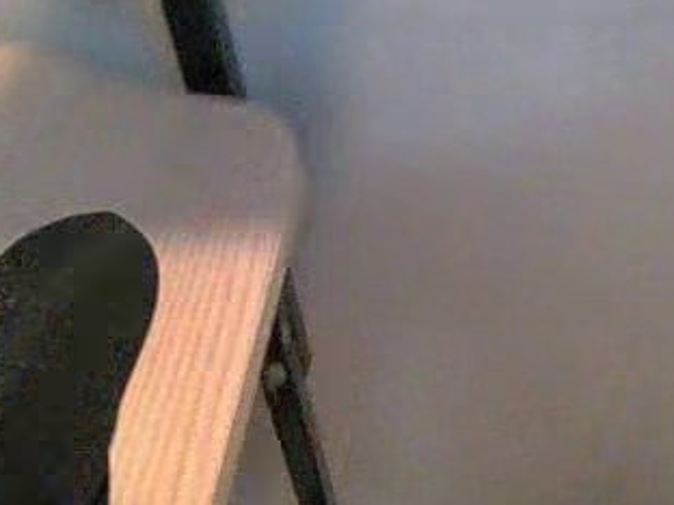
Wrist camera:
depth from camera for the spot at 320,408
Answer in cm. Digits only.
63

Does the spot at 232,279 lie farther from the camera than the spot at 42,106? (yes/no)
no

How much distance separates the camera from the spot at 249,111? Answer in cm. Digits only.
39

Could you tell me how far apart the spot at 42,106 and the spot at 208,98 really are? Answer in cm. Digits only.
7

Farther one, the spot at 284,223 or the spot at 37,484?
spot at 284,223

